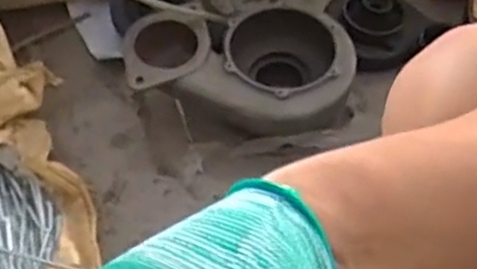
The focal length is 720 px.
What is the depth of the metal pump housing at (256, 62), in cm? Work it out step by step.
Endpoints: (126, 78), (357, 67)
Real span ≈ 30.1 cm
Apparent span = √((357 - 126)² + (78 - 67)²) = 231 px
Distance from the camera = focal length × real span / apparent span = 720 × 30.1 / 231 = 93.8 cm
